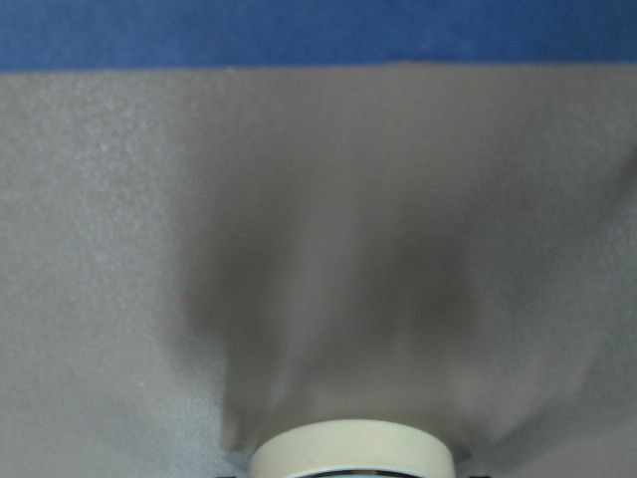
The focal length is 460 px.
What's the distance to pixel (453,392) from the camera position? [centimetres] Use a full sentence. The camera is separated from pixel (453,392) by 12.5 cm.
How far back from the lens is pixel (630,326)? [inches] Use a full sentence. In this image, the depth of pixel (630,326) is roughly 4.3 in.
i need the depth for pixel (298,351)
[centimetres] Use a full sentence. The camera is separated from pixel (298,351) by 11.3 cm.
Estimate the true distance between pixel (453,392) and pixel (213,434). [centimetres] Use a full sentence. In the real scene, pixel (453,392) and pixel (213,434) are separated by 7.0 cm, point to point.
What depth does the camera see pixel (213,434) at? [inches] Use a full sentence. Relative to the camera, pixel (213,434) sits at a depth of 5.4 in.
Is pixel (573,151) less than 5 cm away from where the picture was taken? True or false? False
